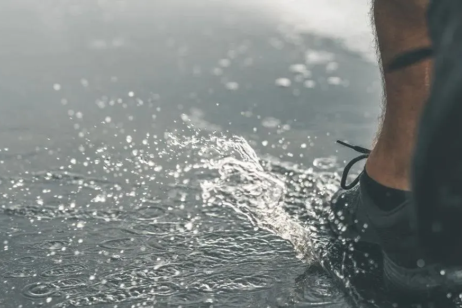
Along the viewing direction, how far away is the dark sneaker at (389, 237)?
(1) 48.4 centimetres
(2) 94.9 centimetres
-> 2
